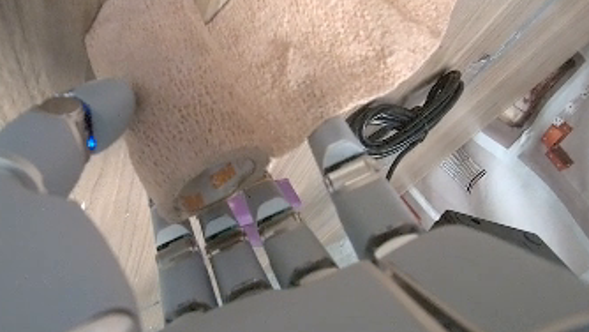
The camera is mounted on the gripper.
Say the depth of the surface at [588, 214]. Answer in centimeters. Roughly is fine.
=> 73 centimeters
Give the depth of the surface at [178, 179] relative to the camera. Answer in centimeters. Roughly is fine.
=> 12 centimeters
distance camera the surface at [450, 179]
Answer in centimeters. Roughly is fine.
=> 89 centimeters
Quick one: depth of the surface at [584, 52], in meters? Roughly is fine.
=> 0.67 meters
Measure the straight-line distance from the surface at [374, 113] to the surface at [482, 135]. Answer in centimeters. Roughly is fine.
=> 50 centimeters
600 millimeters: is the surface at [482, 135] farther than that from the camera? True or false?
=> true
